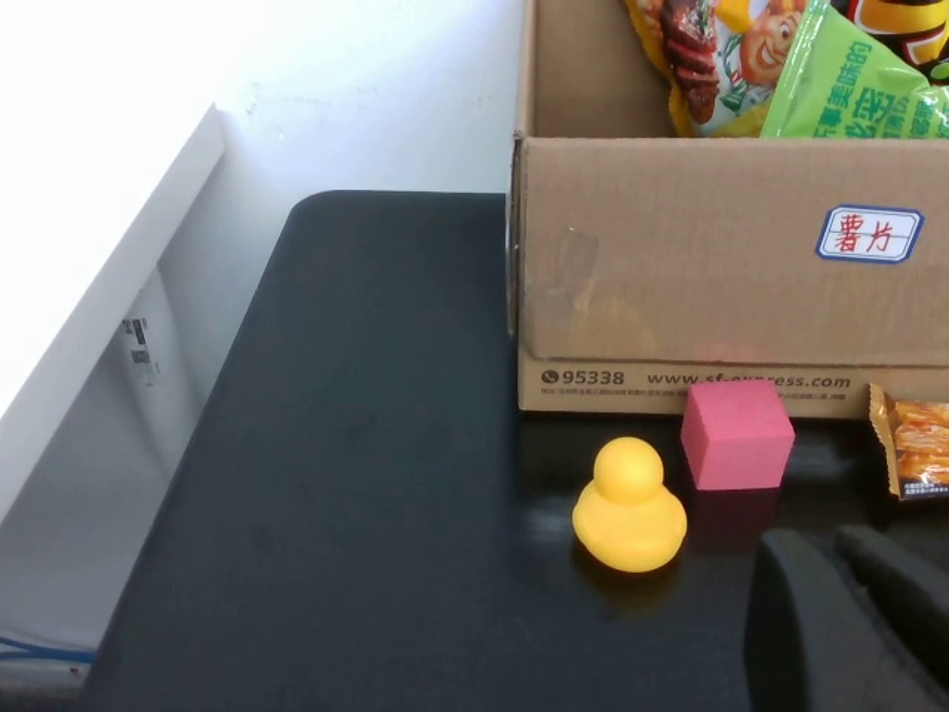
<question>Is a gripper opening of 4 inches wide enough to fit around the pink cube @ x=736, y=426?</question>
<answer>yes</answer>
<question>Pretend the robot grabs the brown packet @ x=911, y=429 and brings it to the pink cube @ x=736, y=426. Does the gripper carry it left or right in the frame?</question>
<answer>left</answer>
